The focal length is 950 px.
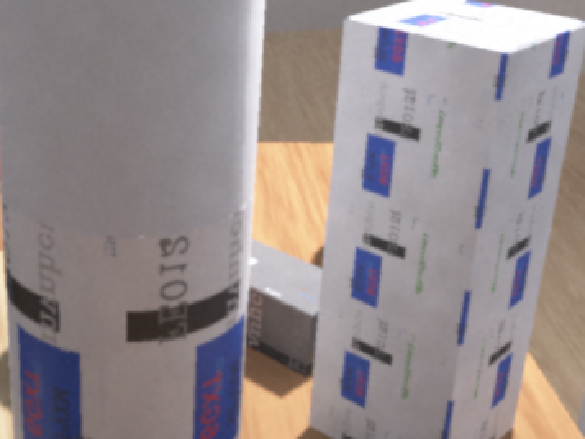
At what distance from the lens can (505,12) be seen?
1.344ft

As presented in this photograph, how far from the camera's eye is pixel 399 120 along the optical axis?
38.4 centimetres

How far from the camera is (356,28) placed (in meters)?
0.383

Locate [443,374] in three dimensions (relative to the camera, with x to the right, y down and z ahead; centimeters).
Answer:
(6.2, 6.4, 40.8)

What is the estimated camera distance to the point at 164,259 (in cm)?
29.5

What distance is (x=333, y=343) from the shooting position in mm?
442

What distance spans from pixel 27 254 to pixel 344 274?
16.5cm

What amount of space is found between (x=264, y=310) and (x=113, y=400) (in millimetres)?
202

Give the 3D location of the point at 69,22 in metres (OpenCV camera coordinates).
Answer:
(-0.063, -0.056, 0.260)

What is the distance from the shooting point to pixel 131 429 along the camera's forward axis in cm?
31.9

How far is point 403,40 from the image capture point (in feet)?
1.218

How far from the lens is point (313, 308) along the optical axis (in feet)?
1.626

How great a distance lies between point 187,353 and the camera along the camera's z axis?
0.314m

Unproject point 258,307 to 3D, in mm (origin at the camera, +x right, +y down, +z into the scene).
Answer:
(-19, 47, 512)
